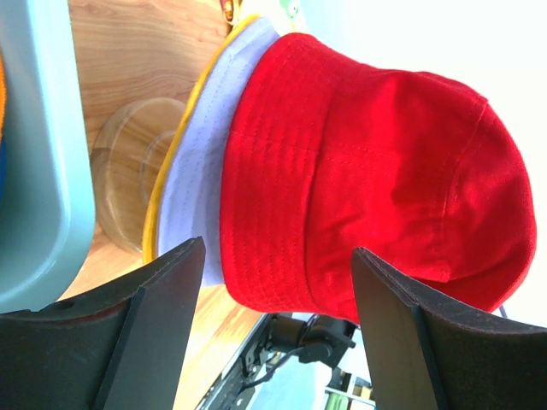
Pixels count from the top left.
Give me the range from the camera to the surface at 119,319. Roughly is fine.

The camera is 0.07 m from the surface at 119,319.

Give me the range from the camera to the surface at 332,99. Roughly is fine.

The camera is 0.19 m from the surface at 332,99.

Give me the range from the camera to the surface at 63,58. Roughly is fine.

The camera is 0.09 m from the surface at 63,58.

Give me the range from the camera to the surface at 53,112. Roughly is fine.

The camera is 0.09 m from the surface at 53,112.

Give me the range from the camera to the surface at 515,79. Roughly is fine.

The camera is 0.60 m from the surface at 515,79.

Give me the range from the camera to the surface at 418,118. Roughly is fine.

The camera is 0.18 m from the surface at 418,118.

